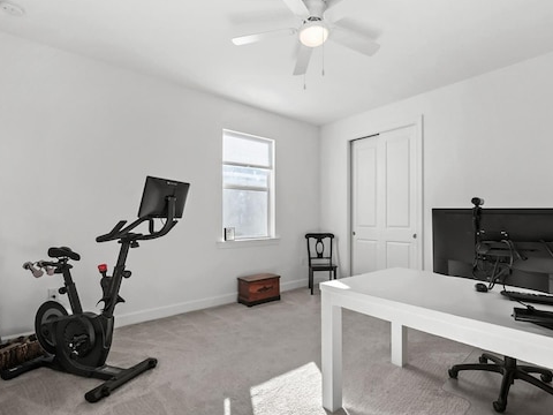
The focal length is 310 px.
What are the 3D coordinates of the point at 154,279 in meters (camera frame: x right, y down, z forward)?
(-1.38, 0.83, 3.65)

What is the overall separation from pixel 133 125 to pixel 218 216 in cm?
144

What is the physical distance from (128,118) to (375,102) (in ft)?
10.3

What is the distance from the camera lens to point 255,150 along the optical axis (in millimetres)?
4768

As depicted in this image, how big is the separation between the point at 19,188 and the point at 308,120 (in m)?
3.83

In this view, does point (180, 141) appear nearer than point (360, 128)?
Yes

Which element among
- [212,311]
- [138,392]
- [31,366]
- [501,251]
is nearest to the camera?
[501,251]

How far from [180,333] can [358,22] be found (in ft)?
10.8

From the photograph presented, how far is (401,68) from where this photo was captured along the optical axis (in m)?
3.39

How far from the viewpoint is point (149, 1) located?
96.6 inches

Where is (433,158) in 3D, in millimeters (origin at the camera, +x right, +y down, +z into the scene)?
(2027, -624, 3920)

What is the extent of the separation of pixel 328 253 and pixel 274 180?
1.57 m

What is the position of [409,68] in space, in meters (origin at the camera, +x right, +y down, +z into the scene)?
(1.46, -1.51, 3.39)

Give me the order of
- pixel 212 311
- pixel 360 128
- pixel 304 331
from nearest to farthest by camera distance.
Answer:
pixel 304 331, pixel 212 311, pixel 360 128

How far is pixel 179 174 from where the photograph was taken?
3.90 metres

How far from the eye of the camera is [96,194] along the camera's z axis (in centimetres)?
336

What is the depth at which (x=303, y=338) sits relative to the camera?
9.68 ft

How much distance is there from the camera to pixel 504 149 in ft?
10.8

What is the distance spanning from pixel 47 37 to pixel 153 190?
79.5 inches

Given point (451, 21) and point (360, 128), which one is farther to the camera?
point (360, 128)

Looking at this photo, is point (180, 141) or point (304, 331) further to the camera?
point (180, 141)

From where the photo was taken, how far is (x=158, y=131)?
3.78 metres

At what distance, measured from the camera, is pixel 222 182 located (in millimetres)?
4321
